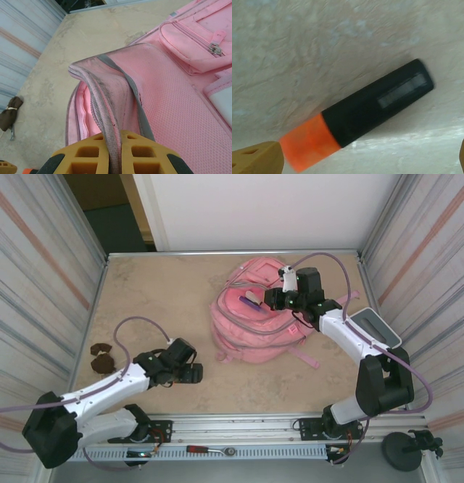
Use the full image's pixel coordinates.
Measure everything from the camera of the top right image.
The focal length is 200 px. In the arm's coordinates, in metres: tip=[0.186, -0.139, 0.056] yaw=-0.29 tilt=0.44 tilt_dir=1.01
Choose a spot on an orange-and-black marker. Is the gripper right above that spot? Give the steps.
Orange-and-black marker: at (359, 113)
Spot straight below the gripper: (366, 133)
Offset right in the image ≈ -0.004 m
Offset up in the image ≈ 0.013 m
Image right, in the arm's axes = (cos(yaw), sin(yaw)) = (cos(-0.29), sin(-0.29)) = (0.958, -0.286)
Image up, in the arm's axes = (-sin(yaw), cos(yaw)) = (0.286, 0.958)
Move = offset right × image right + offset up × image up = -0.004 × (0.958, -0.286) + 0.013 × (0.286, 0.958) = (0.000, 0.014) m
Target = tip + move = (0.186, -0.139) + (0.000, 0.014) = (0.186, -0.125) m
Distance to move = √(0.000² + 0.014²) = 0.014 m
Lined up (within 0.02 m)? 0.014 < 0.02, so yes
